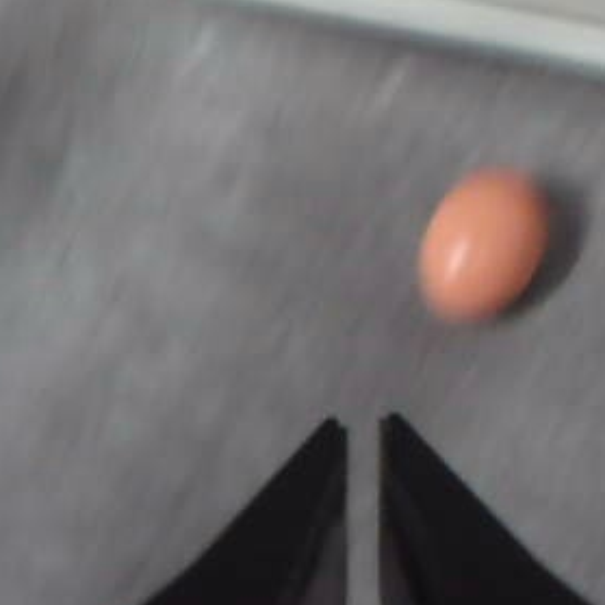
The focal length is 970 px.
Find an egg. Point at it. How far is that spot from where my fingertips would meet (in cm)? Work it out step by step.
Where the fingertips would meet: at (365, 446), depth ~ 12.3 cm
Egg: at (484, 246), depth ~ 34.5 cm
Ahead = object depth - fingertip depth = 34.5 - 12.3 = 22.2 cm
Right of the fingertips ~ 4.4 cm
Down from the fingertips ~ -1.7 cm
Straight-line distance = sqrt(ahead**2 + right**2 + down**2) = sqrt(22.2**2 + 4.4**2 + (-1.7)**2) = 22.7 cm
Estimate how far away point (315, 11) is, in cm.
49.7
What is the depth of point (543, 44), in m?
0.395
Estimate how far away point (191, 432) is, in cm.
39.6
